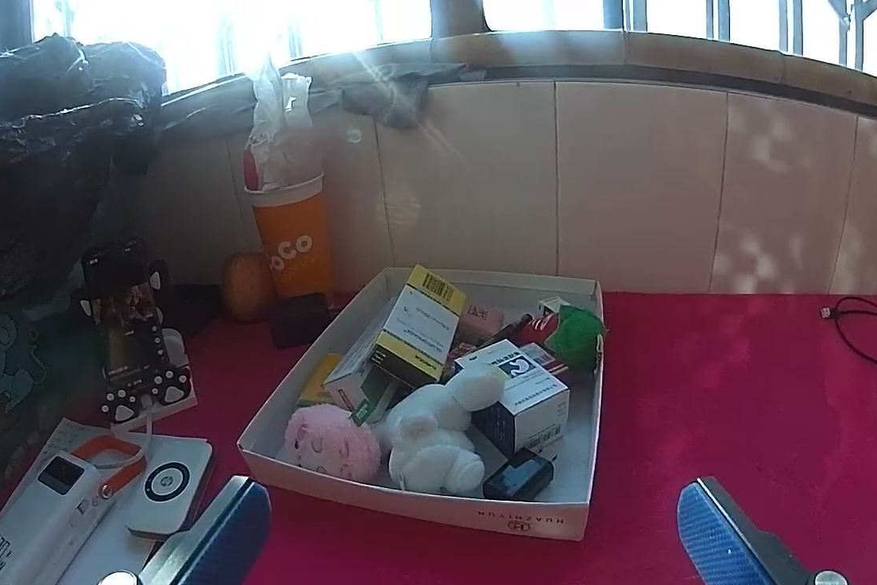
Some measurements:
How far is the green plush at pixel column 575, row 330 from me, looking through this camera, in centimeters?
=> 39.1 centimeters
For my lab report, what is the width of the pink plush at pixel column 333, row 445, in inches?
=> 1.8 inches
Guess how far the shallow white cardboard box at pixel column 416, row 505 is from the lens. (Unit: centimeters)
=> 29.9 centimeters
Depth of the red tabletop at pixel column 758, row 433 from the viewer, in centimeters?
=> 35.6 centimeters
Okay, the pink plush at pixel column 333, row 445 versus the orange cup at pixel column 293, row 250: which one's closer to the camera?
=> The pink plush
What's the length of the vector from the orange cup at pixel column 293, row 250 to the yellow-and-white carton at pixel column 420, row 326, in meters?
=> 0.197 meters
